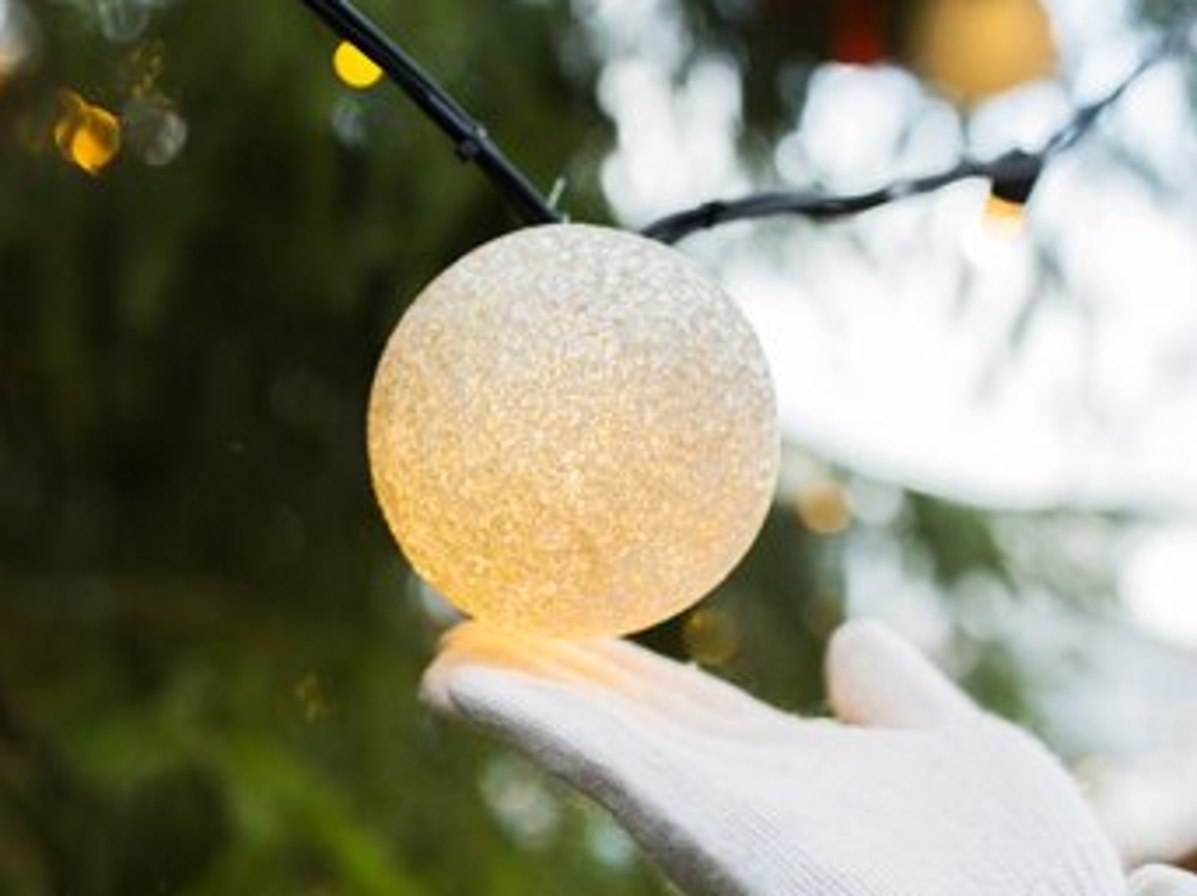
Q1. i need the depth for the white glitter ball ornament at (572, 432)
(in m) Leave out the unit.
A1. 0.805

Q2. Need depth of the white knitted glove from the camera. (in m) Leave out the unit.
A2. 0.822

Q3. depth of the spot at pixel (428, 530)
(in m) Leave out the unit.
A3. 0.821

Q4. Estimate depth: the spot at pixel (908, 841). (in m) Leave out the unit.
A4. 0.837

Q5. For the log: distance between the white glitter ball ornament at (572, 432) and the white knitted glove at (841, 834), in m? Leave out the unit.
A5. 0.115

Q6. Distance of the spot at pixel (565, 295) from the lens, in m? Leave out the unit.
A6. 0.807

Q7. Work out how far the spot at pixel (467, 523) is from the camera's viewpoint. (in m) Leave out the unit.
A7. 0.813

